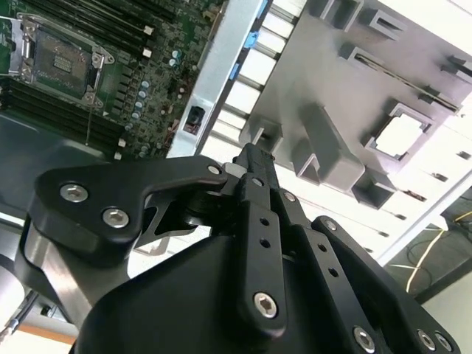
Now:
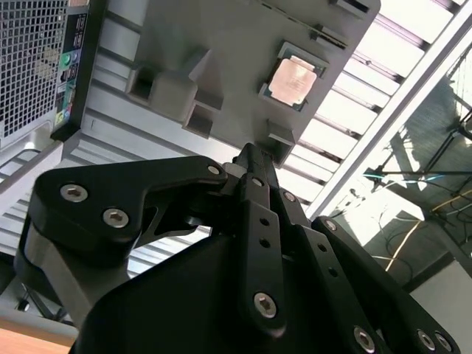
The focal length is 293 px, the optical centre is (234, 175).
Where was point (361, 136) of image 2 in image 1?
[447, 178]
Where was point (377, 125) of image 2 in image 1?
[465, 169]
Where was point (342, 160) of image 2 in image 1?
[425, 199]
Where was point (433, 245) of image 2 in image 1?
[454, 254]
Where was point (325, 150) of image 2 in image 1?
[410, 190]
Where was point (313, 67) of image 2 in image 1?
[419, 124]
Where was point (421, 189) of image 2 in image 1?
hidden
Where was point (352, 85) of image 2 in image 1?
[443, 135]
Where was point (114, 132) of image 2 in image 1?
hidden
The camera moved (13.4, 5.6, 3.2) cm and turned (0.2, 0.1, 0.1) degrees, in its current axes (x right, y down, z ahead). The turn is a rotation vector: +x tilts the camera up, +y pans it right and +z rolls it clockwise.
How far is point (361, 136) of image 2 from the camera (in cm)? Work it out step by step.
In image 1: (447, 178)
Lens distortion: small
Corrected for the turn = (447, 178) rotated by (-0.2, -0.1, -0.1) degrees = (446, 179)
Shift in x = 446 − 361 = 85 px
Pixels from centre = 446 − 234 = 212 px
Depth = (focal length × move right − pixels from centre × move ahead) ÷ shift = (293 × 13.4 − 212 × 3.2) ÷ 85 = (3926.2 − 678.4) ÷ 85 = 3247.8 ÷ 85 = 38.2 cm
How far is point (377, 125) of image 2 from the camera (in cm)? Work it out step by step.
In image 1: (465, 169)
Lens distortion: small
Corrected for the turn = (465, 169) rotated by (-0.2, -0.1, -0.1) degrees = (464, 170)
Shift in x = 464 − 377 = 87 px
Pixels from centre = 464 − 234 = 230 px
Depth = (focal length × move right − pixels from centre × move ahead) ÷ shift = (293 × 13.4 − 230 × 3.2) ÷ 87 = (3926.2 − 736) ÷ 87 = 3190.2 ÷ 87 = 36.7 cm
